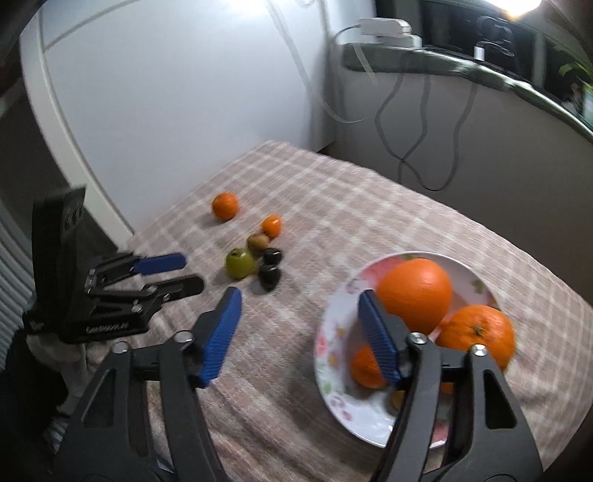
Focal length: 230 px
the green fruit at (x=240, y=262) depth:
24.1 cm
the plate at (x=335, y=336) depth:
17.1 cm
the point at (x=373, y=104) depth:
50.4 cm
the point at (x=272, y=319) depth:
21.3 cm
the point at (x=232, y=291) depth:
11.2 cm
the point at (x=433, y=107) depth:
39.2 cm
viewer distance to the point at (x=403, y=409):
4.4 cm
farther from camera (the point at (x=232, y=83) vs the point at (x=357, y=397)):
the point at (x=232, y=83)
